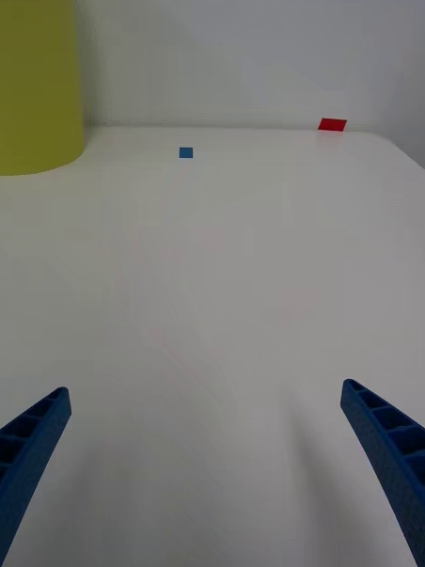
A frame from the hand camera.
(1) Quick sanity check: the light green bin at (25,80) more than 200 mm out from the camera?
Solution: yes
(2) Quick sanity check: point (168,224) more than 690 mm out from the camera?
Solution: no
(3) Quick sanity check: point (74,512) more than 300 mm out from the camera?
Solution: no
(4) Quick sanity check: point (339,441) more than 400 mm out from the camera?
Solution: no
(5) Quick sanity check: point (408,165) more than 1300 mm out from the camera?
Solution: no
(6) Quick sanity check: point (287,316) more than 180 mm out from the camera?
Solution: yes
